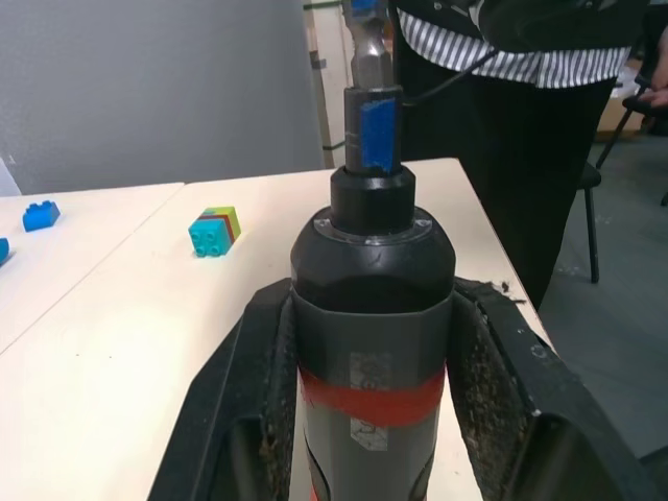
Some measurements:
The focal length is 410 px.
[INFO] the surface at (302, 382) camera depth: 9.1 cm.
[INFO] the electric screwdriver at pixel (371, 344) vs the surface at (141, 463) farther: The surface at (141, 463).
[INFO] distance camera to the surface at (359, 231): 7.6 cm.
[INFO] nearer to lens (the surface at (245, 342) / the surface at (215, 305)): The surface at (245, 342).
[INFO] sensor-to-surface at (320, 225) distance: 8.1 cm.
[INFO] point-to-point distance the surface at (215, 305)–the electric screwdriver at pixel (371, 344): 28.7 cm.
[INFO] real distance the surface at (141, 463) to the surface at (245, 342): 20.0 cm.
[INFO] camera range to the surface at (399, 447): 8.6 cm.
